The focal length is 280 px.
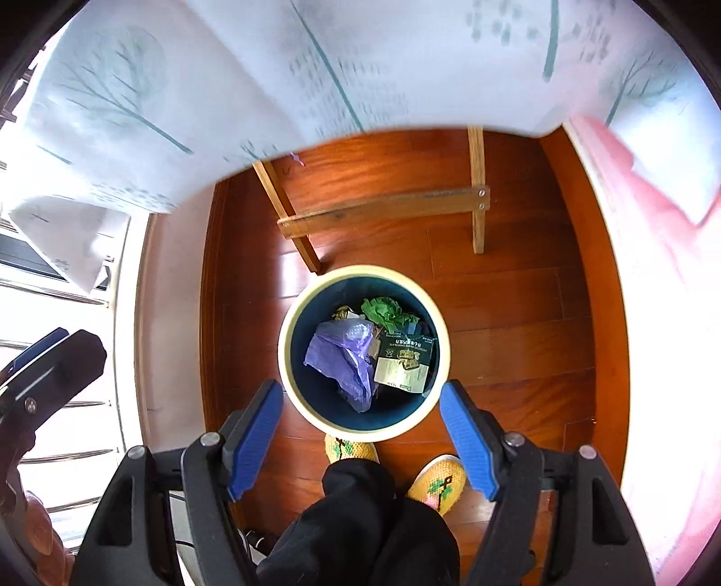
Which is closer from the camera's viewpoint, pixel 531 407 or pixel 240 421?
pixel 240 421

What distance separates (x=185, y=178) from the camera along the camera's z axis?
0.166m

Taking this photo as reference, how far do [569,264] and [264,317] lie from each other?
77.9 centimetres

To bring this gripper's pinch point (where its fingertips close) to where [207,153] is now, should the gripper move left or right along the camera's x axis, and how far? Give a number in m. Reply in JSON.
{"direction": "left", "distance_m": 0.107}

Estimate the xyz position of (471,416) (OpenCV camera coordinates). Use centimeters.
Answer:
(3.9, 3.8, 8.8)

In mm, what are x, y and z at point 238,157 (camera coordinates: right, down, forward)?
(-88, -108, 160)

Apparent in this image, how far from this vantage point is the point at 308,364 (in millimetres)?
418

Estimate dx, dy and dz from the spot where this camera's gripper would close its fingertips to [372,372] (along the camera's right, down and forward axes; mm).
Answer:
(16, 62, 300)

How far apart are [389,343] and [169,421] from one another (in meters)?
0.557

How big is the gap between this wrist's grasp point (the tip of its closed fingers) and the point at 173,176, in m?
0.205

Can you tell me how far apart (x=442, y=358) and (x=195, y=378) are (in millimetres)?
631

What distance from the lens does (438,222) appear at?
1.969ft

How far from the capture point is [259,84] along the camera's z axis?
10.0 cm

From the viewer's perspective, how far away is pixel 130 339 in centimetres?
43.3

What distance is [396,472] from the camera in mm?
553

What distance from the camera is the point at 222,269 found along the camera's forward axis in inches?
30.42

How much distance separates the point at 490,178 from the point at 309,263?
0.499 m

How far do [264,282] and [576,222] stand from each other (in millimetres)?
743

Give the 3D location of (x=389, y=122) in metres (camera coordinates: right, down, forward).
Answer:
(0.017, -0.115, 0.140)

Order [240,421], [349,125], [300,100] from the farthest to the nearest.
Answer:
[349,125]
[300,100]
[240,421]

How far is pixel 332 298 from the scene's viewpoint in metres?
0.425

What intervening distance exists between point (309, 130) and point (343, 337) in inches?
12.59

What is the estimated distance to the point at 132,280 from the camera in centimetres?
45.2

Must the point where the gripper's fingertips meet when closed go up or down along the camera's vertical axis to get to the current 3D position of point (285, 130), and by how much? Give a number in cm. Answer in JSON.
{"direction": "up", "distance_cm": 14.9}

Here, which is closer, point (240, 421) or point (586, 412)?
point (240, 421)

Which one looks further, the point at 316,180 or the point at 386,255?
the point at 316,180

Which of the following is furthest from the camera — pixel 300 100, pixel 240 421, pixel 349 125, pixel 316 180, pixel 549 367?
pixel 316 180
